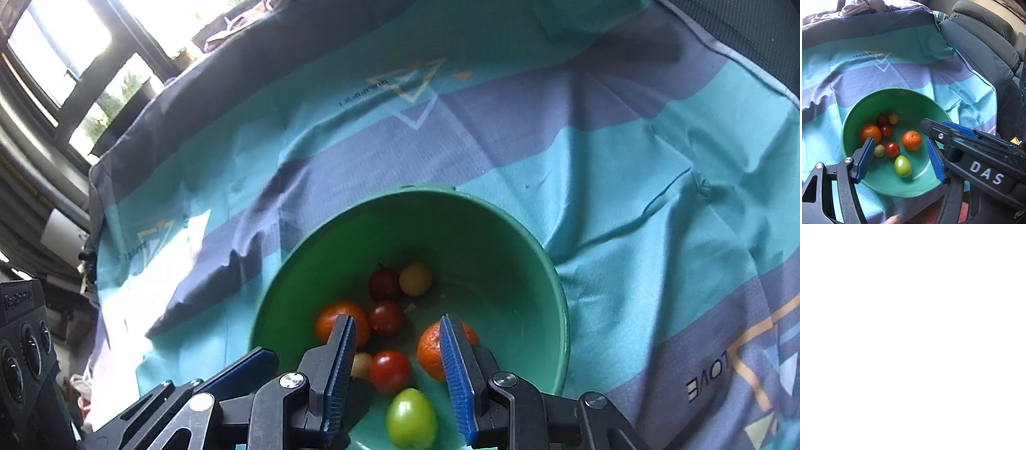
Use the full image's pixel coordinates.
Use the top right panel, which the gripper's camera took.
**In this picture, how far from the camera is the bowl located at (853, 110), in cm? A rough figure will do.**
17

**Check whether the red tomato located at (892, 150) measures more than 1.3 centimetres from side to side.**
Yes.

